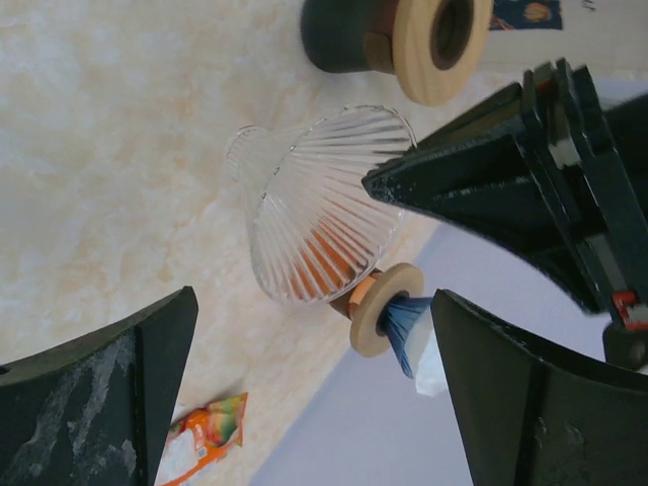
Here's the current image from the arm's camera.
the spot at pixel (593, 286) camera range: 6 inches
the spot at pixel (122, 41) camera range: 11 inches
the spot at pixel (178, 149) depth: 14 inches
the spot at pixel (101, 275) camera distance: 14 inches
farther one between the spot at pixel (164, 398) and the spot at pixel (484, 166): the spot at pixel (484, 166)
real distance the spot at pixel (122, 41) to the spot at pixel (164, 398): 11 inches
sensor-to-spot at pixel (461, 322) distance: 5 inches
